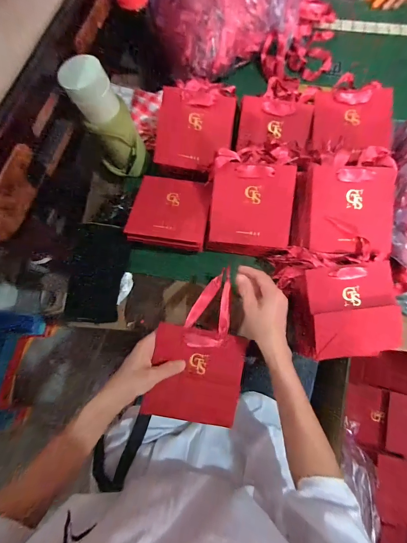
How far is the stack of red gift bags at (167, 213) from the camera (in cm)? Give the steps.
Opposite edges: (131, 209), (207, 222)
Physical size: about 14.8 cm
Size in the image = sqrt((207 - 131)^2 + (222 - 209)^2) = 77 px
Focal length: about 280 px
Depth = focal length * physical size / size in the image = 280 * 14.8 / 77 = 53.8 cm
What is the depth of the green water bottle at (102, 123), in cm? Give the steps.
Opposite edges: (71, 57), (138, 177)
Physical size: about 25.4 cm
Size in the image = sqrt((138 - 71)^2 + (177 - 57)^2) = 137 px
Depth = focal length * physical size / size in the image = 280 * 25.4 / 137 = 51.9 cm
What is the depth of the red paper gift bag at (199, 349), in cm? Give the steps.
Opposite edges: (227, 269), (197, 423)
Physical size: about 24.5 cm
Size in the image = sqrt((227 - 197)^2 + (423 - 269)^2) = 157 px
Depth = focal length * physical size / size in the image = 280 * 24.5 / 157 = 43.7 cm
